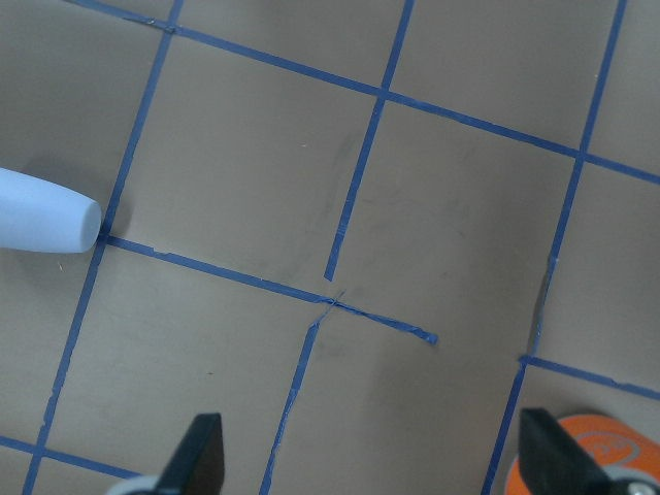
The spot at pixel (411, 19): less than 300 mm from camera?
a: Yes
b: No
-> b
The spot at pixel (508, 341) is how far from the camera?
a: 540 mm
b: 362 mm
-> a
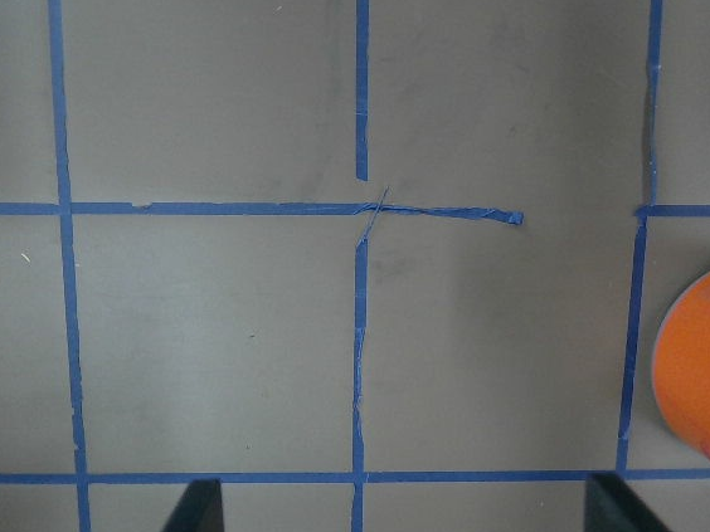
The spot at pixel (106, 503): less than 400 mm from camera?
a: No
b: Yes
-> a
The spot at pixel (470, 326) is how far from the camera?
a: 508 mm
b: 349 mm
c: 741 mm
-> a
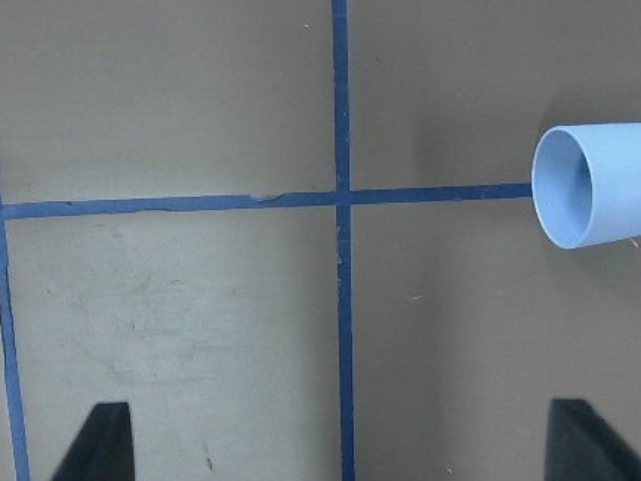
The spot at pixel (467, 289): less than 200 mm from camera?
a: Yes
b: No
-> b
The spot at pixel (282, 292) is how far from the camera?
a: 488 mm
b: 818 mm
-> a
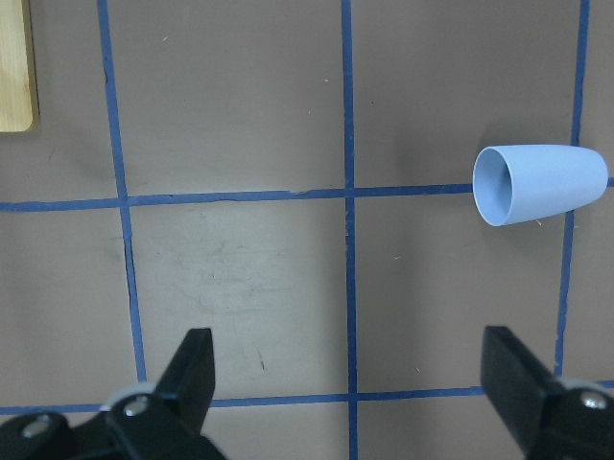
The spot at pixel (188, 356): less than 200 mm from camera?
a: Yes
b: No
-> a
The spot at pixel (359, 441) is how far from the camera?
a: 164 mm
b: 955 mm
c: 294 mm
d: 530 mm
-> d
